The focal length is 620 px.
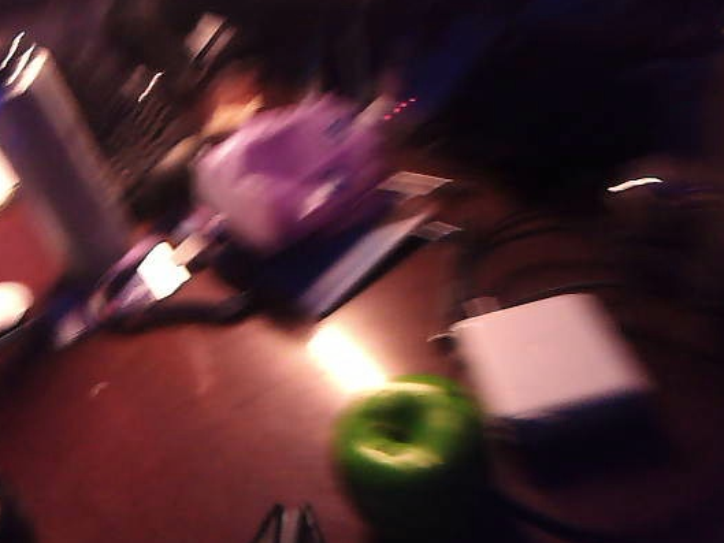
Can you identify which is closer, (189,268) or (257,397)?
(257,397)

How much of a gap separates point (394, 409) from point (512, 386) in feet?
0.273

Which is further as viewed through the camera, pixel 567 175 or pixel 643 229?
pixel 567 175

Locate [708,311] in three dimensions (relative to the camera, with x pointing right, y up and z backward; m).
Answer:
(0.219, -0.025, -0.400)

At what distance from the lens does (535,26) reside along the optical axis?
2.402 ft

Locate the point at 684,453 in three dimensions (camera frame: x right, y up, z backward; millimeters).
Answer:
(171, -96, -334)

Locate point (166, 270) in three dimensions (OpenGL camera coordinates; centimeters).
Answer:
(-16.7, 0.1, -52.7)

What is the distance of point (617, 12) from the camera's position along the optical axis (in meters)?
0.718

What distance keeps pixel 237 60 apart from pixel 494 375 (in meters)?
0.625

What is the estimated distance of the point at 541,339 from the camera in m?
0.371

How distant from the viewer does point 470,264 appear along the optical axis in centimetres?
47.8

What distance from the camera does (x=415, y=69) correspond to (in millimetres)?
666

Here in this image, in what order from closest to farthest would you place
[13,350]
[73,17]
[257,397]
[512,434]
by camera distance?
[512,434]
[257,397]
[13,350]
[73,17]

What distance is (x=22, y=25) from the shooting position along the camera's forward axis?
100.7 cm

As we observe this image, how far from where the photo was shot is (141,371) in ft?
1.468

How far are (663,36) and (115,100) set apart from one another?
2.042 ft

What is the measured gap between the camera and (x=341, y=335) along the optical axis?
444 millimetres

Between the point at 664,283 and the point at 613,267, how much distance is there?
3.5 centimetres

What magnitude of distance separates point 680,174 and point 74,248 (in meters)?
0.463

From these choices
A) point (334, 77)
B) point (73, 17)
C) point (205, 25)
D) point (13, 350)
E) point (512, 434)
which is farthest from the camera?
point (73, 17)

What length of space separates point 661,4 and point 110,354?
0.687 m

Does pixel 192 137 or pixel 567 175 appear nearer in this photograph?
pixel 567 175

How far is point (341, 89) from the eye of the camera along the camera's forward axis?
0.710 metres
